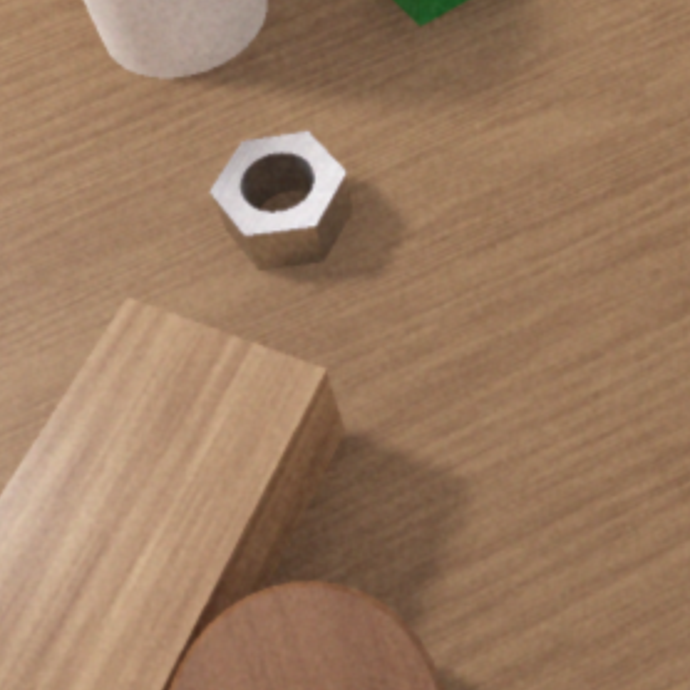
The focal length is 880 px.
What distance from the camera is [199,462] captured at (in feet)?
0.598

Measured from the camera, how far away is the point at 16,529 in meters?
0.180

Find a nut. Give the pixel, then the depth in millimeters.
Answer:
(274, 177), 250 millimeters

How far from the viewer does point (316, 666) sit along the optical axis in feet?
0.490

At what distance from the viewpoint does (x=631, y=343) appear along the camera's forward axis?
22.0cm

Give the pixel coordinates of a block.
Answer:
(90,611)

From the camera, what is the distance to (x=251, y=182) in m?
0.246

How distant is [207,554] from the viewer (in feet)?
0.566

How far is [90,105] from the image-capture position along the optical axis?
28.4cm
